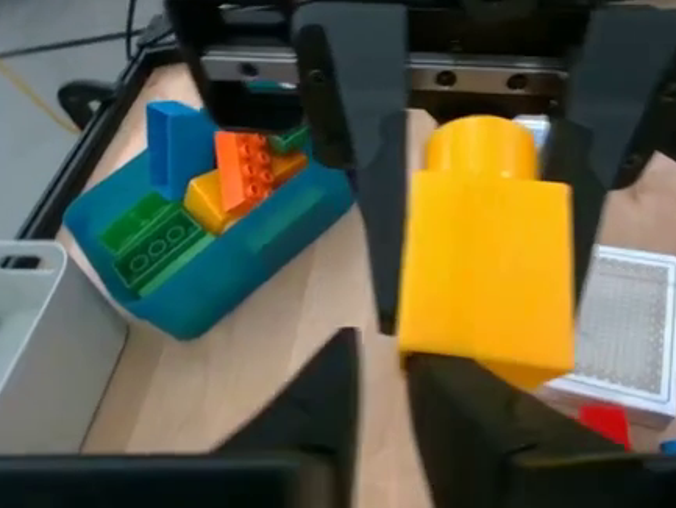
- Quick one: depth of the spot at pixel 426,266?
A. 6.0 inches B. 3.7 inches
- B.
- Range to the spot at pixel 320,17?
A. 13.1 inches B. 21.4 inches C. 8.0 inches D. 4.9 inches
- D.
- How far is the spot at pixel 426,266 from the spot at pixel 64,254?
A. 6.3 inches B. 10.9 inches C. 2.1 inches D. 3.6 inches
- B.
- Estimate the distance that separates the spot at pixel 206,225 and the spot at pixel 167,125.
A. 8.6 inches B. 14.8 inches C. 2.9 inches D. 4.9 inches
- C.
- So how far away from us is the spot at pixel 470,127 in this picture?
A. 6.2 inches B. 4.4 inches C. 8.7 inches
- B.
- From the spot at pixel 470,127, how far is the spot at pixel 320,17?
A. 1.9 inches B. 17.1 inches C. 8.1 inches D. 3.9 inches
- A.
